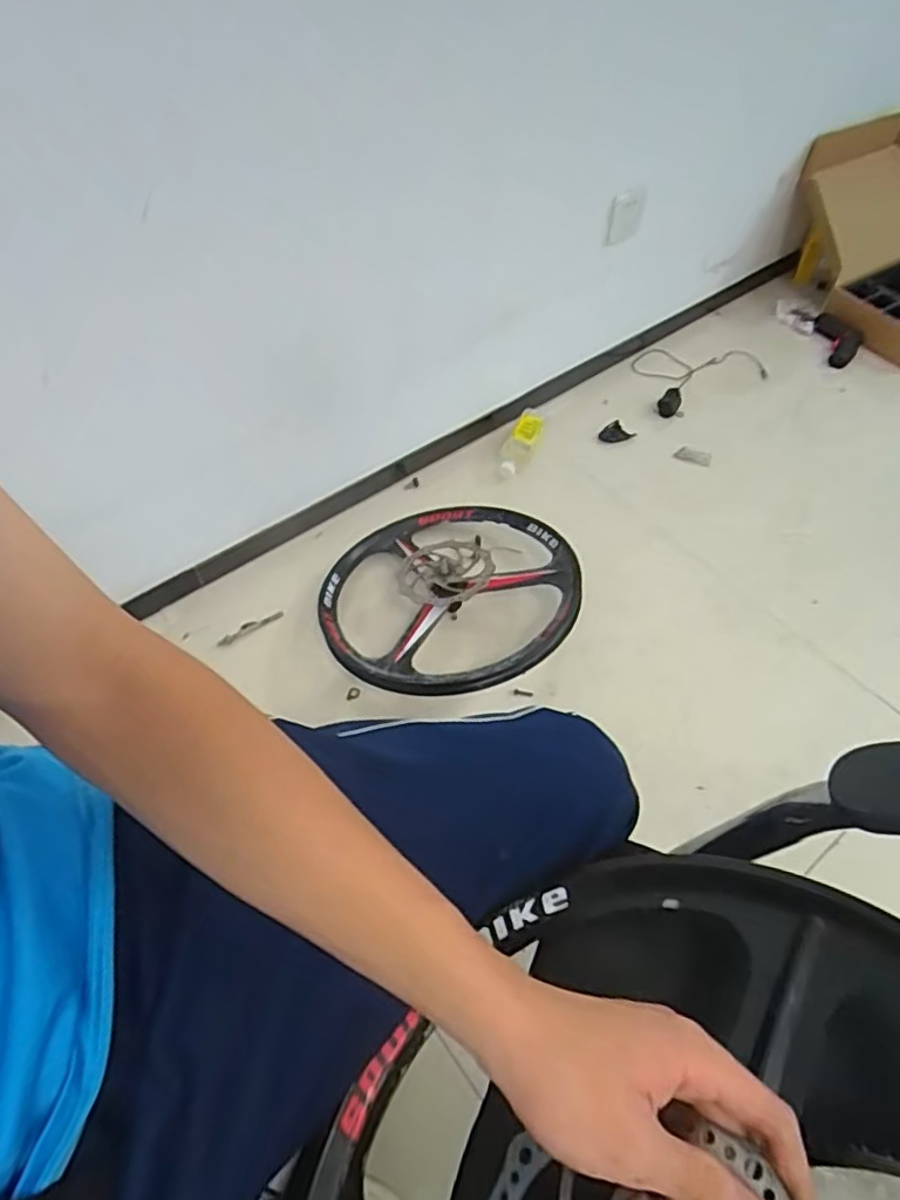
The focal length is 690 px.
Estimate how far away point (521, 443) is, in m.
1.347
